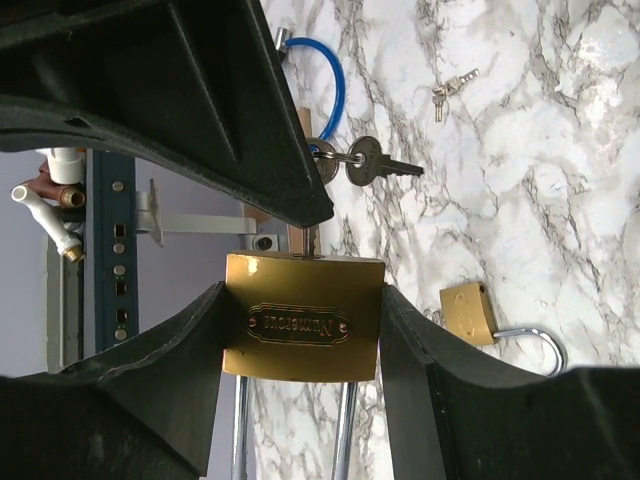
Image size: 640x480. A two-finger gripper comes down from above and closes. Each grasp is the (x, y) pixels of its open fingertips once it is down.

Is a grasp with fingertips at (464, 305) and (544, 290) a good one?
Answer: No

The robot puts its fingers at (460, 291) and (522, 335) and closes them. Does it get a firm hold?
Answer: No

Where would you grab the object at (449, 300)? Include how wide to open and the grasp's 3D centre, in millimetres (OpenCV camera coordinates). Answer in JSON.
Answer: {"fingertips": [[486, 275], [493, 349]], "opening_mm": 78, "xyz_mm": [178, 72, 415]}

